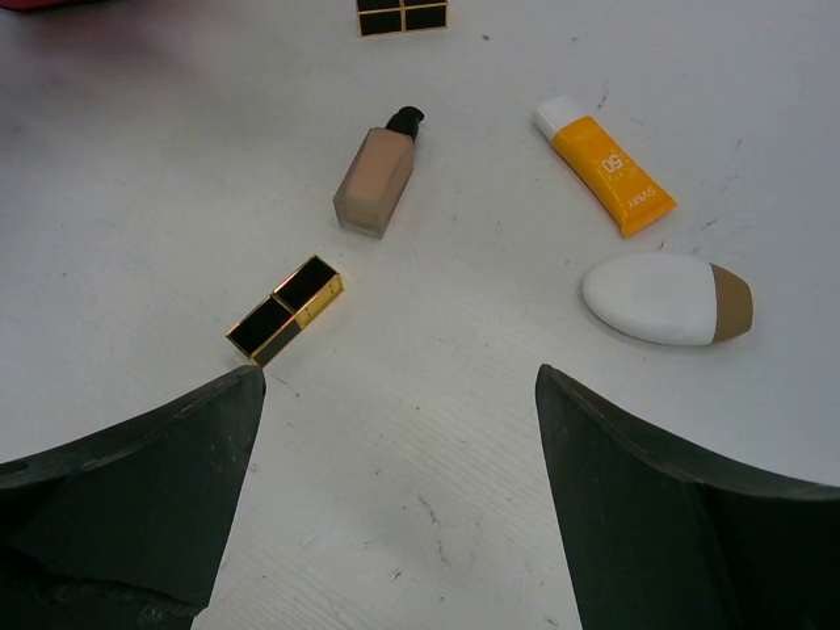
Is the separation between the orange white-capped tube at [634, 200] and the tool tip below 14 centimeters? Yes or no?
no
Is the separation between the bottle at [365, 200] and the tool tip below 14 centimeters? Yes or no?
no
